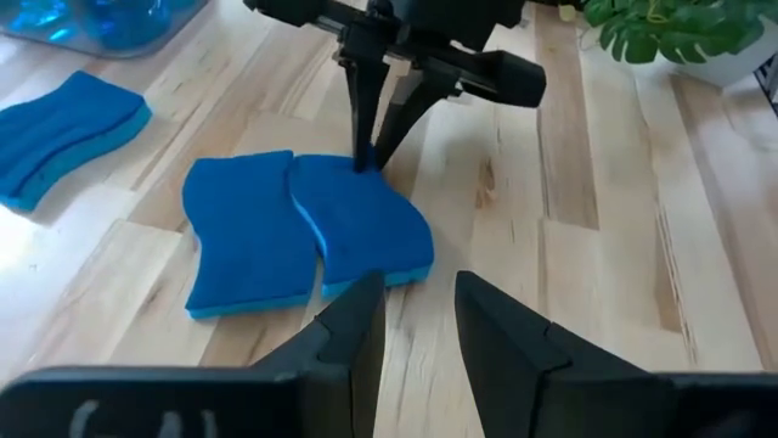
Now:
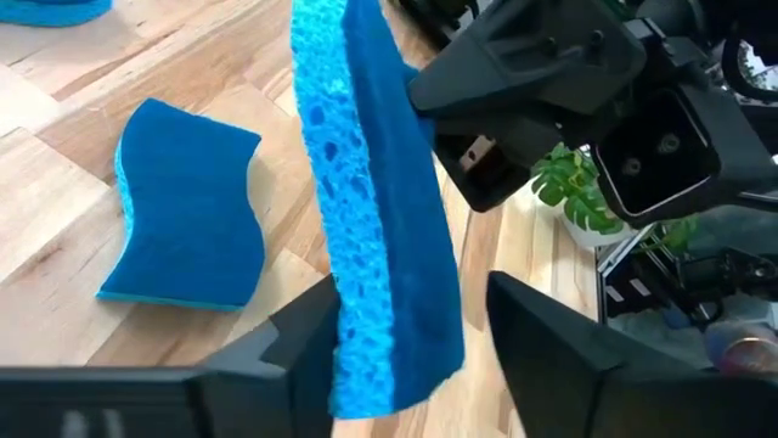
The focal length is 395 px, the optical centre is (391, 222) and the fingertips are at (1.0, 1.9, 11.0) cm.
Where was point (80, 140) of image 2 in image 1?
[155, 210]
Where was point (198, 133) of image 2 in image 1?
[239, 169]
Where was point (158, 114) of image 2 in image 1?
[206, 169]
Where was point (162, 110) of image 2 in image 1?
[207, 164]
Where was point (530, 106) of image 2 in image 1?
out of view
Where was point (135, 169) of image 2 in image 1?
[197, 215]
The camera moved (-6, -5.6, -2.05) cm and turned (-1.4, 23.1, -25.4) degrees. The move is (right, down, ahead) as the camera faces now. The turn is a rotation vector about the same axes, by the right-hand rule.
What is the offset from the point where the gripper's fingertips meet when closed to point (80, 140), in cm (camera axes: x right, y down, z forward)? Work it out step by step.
Same point in image 1: (155, 210)
Lens distortion: small
Corrected for the turn = (155, 210) rotated by (1.4, -23.1, 25.4) degrees = (-96, 3)
Shift in x = -96 - 80 = -176 px
Pixels from centre = -96 - 391 = -487 px
Depth = (focal length * move right - pixels from centre * move ahead) / shift = (395 * (-6) - (-487) * (-2.05)) / (-176) = (-2370 - 998.35) / (-176) = -3368.35 / (-176) = 19.1 cm
Right of the camera: about -15.3 cm
Down from the camera: about -4.0 cm
Offset = (right, down, depth) - fingertips = (-15.3, -4.0, 19.1) - (1.0, 1.9, 11.0) = (-16.3, -5.9, 8.1) cm
Between the fingers? no
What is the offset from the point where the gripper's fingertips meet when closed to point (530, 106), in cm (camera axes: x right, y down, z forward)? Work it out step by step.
Same point in image 1: out of view, so can't triangulate
Depth: about 16.0 cm
Right of the camera = (x - centre x) * depth / focal length = (530 - 391) * 16.0 / 395 = 5.6 cm
Down from the camera = (y - centre y) * depth / focal length = (106 - 222) * 16.0 / 395 = -4.7 cm
Offset = (right, down, depth) - fingertips = (5.6, -4.7, 16.0) - (1.0, 1.9, 11.0) = (4.6, -6.6, 5.0) cm
Between the fingers? no
